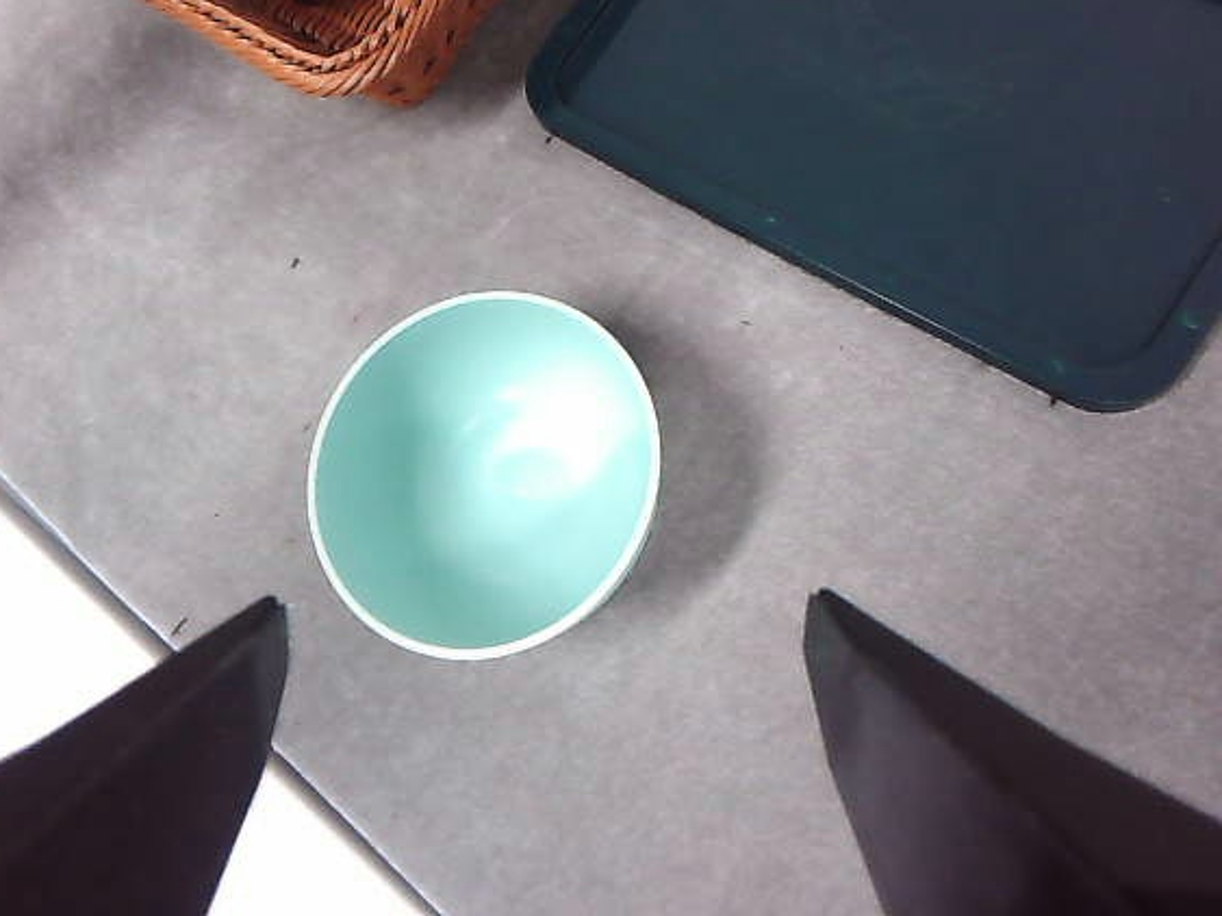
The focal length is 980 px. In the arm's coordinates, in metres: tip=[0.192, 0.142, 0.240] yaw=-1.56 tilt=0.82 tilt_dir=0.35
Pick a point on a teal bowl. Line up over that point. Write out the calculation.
Teal bowl: pixel (322, 472)
Going straight down, the gripper lands at: (766, 735)
Gap right in the picture: about -0.140 m
Gap up in the picture: about 0.084 m
Picture right, in the arm's axes = (cos(yaw), sin(yaw)) = (cos(-1.56), sin(-1.56)) = (0.011, -1.000)
Picture up, in the arm's axes = (-sin(yaw), cos(yaw)) = (1.000, 0.011)
Move = gap right * picture right + gap up * picture up = -0.140 * (0.011, -1.000) + 0.084 * (1.000, 0.011) = (0.082, 0.141) m
New position = tip + move = (0.192, 0.142) + (0.082, 0.141) = (0.274, 0.283) m
Length of the move = sqrt(0.082^2 + 0.141^2) = 0.163 m
Lined up to begin with (within 0.02 m)? 0.163 >= 0.02, so no
